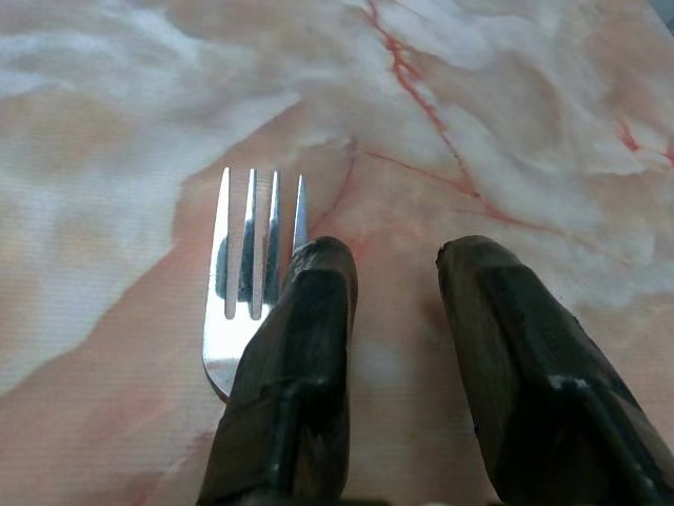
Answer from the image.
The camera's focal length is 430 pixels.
1. How much distance separates the camera from the silver metal fork at (x=248, y=284)?
4.1 inches.
2. closer to camera: the spot at pixel (x=574, y=65) or the spot at pixel (x=206, y=433)?
The spot at pixel (x=206, y=433).
3. what is distance of the spot at pixel (x=281, y=182) to the camera
4.9 inches.
4. In this picture, how far from the camera is the spot at pixel (x=75, y=35)?
5.4 inches.
5. Range to the spot at pixel (x=626, y=91)?
8.2 inches.
